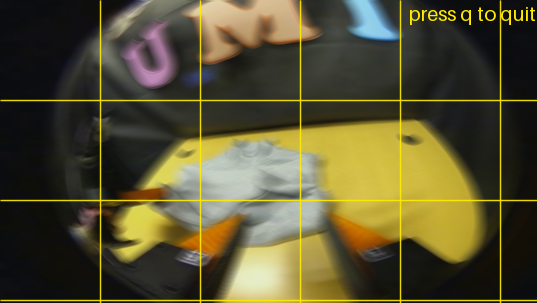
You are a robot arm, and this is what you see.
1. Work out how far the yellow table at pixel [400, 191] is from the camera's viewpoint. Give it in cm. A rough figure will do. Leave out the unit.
23
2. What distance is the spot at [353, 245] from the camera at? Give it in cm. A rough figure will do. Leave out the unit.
8
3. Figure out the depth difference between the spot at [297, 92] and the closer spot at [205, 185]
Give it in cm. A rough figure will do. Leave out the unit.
9
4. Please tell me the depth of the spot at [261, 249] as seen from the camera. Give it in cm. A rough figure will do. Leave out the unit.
22
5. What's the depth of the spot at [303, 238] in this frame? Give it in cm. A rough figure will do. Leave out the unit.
22
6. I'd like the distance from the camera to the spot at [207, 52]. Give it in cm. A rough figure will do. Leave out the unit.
39
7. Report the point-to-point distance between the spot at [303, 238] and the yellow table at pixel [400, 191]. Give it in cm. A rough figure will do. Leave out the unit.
23
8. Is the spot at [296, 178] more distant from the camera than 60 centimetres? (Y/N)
N
